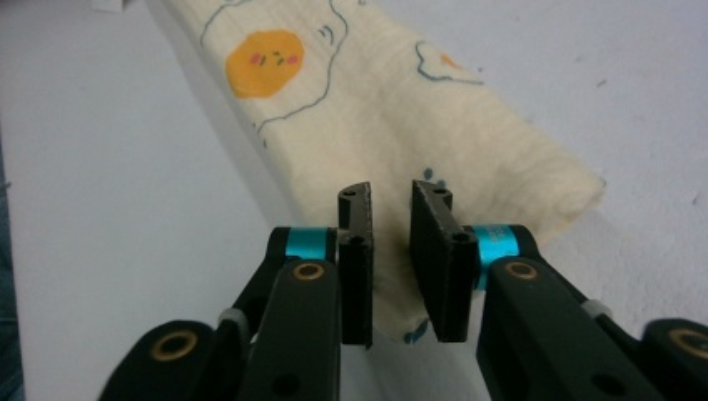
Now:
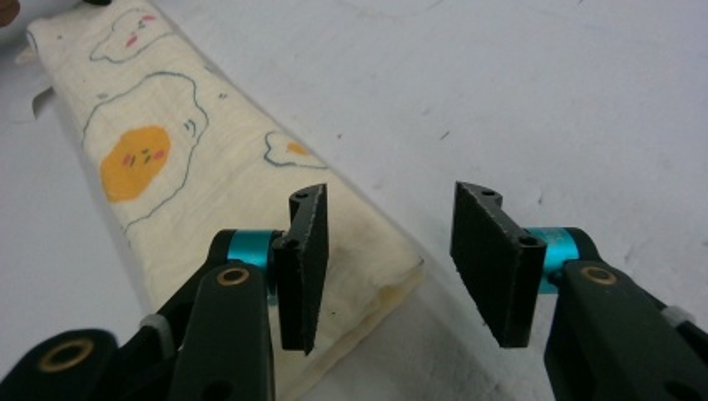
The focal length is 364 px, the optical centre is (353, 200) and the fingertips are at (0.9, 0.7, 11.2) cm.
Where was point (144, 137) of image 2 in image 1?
[273, 40]
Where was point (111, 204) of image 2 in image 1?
[239, 99]
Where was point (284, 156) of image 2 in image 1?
[439, 68]
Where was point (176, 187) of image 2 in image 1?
[317, 96]
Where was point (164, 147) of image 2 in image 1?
[297, 53]
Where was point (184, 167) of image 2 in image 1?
[324, 77]
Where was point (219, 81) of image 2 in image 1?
out of view
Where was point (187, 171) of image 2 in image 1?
[329, 81]
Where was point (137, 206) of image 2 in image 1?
[272, 105]
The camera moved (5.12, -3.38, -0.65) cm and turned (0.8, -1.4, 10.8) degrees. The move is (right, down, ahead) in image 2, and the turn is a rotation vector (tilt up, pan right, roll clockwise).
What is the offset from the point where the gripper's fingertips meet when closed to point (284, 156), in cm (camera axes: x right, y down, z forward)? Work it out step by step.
In image 1: (439, 68)
Lens distortion: small
Without the rotation = (439, 68) rotated by (-0.8, 1.4, -10.8) degrees = (422, 58)
Shift in x = 422 - 284 = 138 px
Pixels from centre = 422 - 353 = 69 px
Depth = (focal length × move right - pixels from centre × move ahead) / shift = (364 × 5.12 - 69 × (-0.65)) / 138 = (1863.68 - (-44.85)) / 138 = 1908.53 / 138 = 13.8 cm
Right of the camera = (x - centre x) × depth / focal length = (284 - 353) × 13.8 / 364 = -2.6 cm
Down from the camera = (y - centre y) × depth / focal length = (156 - 200) × 13.8 / 364 = -1.7 cm
From the fingertips = (right, down, depth) - fingertips = (-2.6, -1.7, 13.8) - (0.9, 0.7, 11.2) = (-3.5, -2.4, 2.6) cm
If I closed now, would that point be between the fingertips? no
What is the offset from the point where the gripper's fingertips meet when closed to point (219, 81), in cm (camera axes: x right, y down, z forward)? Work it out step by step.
In image 1: out of view, so can't triangulate
Depth ≈ 18.2 cm
Right of the camera = (x - centre x) × depth / focal length = (219 - 353) × 18.2 / 364 = -6.7 cm
Down from the camera = (y - centre y) × depth / focal length = (81 - 200) × 18.2 / 364 = -5.9 cm
From the fingertips = (right, down, depth) - fingertips = (-6.7, -5.9, 18.2) - (0.9, 0.7, 11.2) = (-7.6, -6.6, 7.0) cm
If I closed now, would that point be between the fingertips? no
